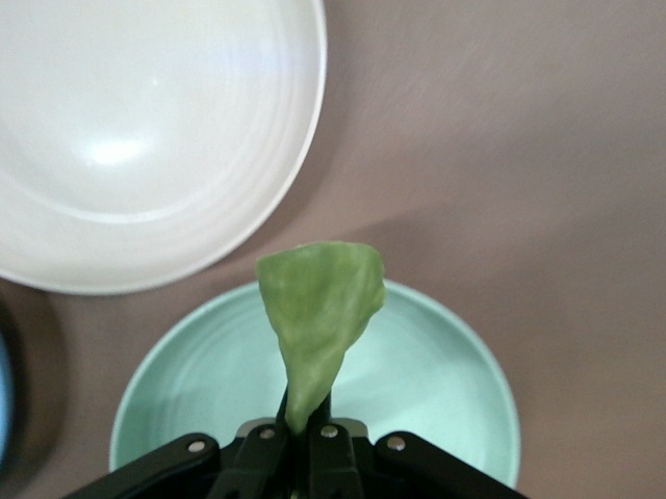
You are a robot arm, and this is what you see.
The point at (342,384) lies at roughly 20.7 cm from the camera.
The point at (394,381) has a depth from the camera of 20.8 cm.
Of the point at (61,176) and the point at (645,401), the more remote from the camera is the point at (645,401).
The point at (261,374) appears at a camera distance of 20.6 cm.
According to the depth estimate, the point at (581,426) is 22.4 cm from the camera.
